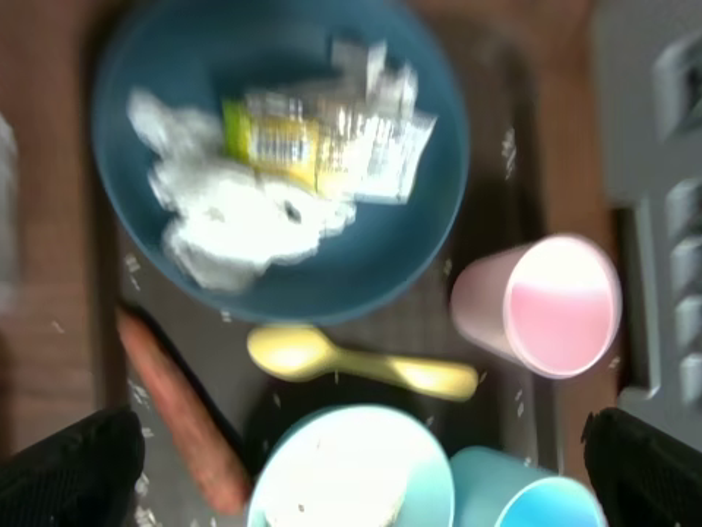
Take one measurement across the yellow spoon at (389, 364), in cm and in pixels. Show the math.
Real span ≈ 15.8 cm
Opposite edges: (248, 348), (476, 375)
Apparent span = √((476 − 248)² + (375 − 348)²) = 230 px
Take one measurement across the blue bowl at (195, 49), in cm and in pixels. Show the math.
Real span ≈ 20.1 cm
Opposite edges: (97, 161), (467, 161)
Apparent span = 467 − 97 = 370 px
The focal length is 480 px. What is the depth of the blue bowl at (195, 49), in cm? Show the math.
Depth = focal length × real span / apparent span = 480 × 20.1 / 370 = 26.1 cm
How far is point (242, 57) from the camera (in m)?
0.29
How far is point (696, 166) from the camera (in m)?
0.32
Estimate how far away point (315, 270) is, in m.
0.30
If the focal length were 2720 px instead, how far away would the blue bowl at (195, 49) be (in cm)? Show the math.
Depth = focal length × real span / apparent span = 2720 × 20.1 / 370 = 147.8 cm
